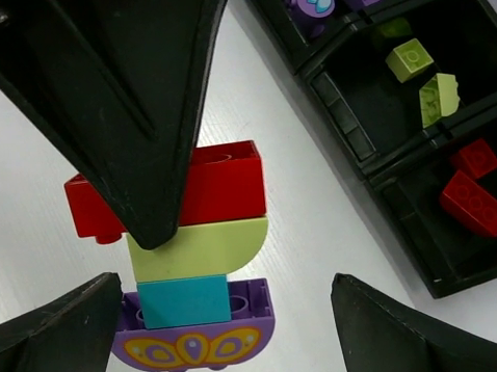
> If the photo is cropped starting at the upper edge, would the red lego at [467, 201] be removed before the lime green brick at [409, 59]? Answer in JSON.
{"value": "no"}
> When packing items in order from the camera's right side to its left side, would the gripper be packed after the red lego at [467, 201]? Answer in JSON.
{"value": "yes"}
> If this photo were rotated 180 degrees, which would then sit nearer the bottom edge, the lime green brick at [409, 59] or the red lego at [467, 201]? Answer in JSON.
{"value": "the lime green brick"}
